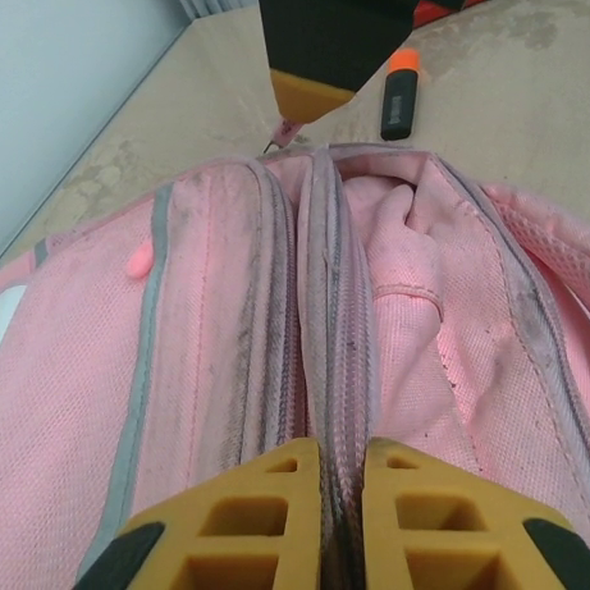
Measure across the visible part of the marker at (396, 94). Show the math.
Physical size ≈ 2.8 cm
Opposite edges: (383, 93), (415, 96)
Apparent size = sqrt((415 - 383)^2 + (96 - 93)^2) = 32 px
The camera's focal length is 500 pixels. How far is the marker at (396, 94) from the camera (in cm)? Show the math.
Depth = focal length * physical size / apparent size = 500 * 2.8 / 32 = 43.8 cm
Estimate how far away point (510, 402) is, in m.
0.12
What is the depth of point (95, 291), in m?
0.20
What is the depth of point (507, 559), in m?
0.06
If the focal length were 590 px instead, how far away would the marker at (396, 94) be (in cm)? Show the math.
Depth = focal length * physical size / apparent size = 590 * 2.8 / 32 = 51.6 cm
